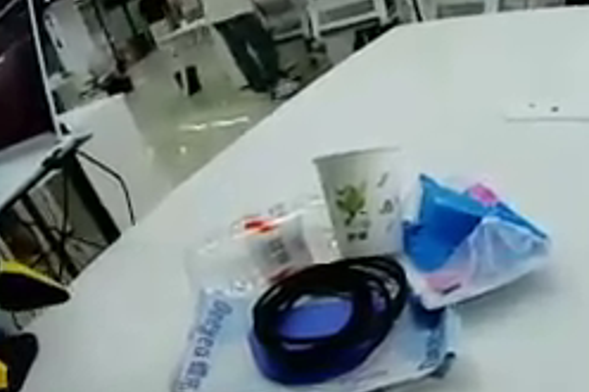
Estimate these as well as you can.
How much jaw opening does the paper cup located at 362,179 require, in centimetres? 5.8 cm.
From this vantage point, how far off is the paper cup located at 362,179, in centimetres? 36.7 cm.
